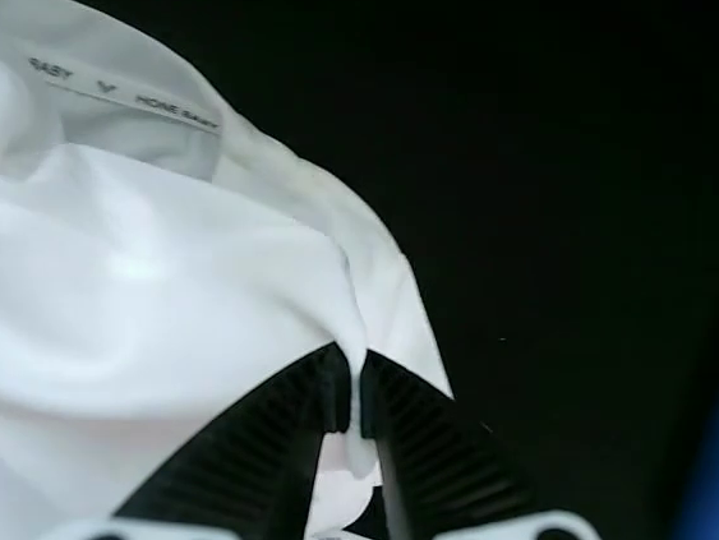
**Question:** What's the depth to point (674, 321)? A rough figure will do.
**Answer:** 22 cm

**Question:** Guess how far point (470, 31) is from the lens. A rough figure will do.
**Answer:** 21 cm

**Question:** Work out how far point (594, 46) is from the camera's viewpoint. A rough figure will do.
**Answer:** 21 cm

